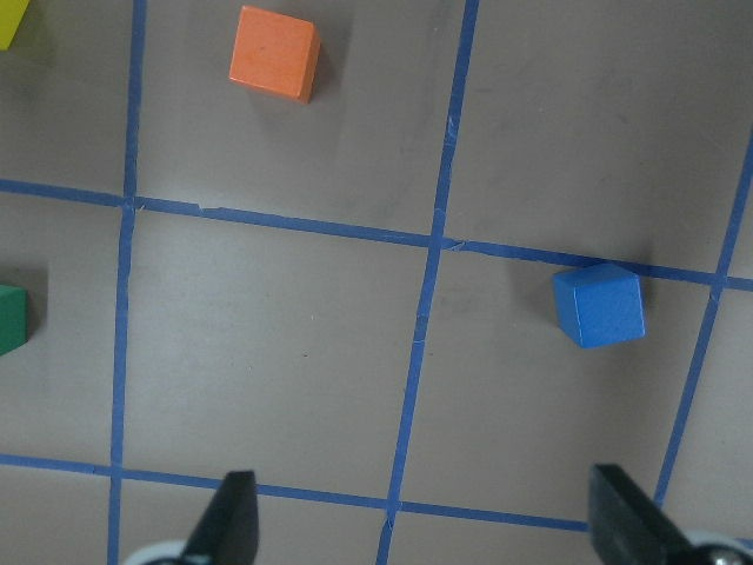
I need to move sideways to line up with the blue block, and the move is 150 millimeters to the right.
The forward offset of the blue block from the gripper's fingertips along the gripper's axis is 245 millimeters.
